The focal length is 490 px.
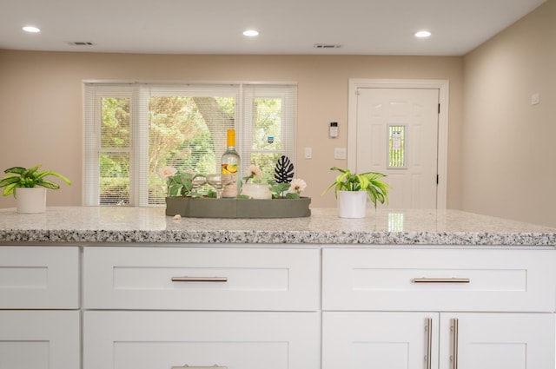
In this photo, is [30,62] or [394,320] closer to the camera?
[394,320]

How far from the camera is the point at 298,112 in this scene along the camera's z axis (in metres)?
5.43

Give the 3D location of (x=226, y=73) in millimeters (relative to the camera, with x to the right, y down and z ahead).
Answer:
(-579, -1245, 5441)

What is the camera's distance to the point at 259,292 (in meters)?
1.26

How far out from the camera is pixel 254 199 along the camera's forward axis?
160cm

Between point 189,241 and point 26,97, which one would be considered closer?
point 189,241

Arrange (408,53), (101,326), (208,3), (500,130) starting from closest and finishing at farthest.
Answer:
(101,326), (208,3), (500,130), (408,53)

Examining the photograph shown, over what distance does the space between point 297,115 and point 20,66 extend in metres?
3.15

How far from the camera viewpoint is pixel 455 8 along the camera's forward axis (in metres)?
3.83

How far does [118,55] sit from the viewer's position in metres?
5.43

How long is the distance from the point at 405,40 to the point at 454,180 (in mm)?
1707

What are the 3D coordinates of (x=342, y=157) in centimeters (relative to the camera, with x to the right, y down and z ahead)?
(73, -30, 545)

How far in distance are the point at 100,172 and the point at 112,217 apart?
422 centimetres

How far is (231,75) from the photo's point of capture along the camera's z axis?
5.45 meters

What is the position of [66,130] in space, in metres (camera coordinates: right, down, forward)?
(-2.38, -0.61, 5.48)

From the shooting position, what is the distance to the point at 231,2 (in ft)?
12.4

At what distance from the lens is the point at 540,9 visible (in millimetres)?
3775

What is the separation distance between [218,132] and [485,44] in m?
2.94

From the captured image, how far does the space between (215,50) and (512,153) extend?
10.4 ft

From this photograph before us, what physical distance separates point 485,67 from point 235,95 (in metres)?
2.62

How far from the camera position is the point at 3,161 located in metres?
5.48

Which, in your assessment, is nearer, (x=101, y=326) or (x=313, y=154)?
(x=101, y=326)

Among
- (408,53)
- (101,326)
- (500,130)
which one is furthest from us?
(408,53)
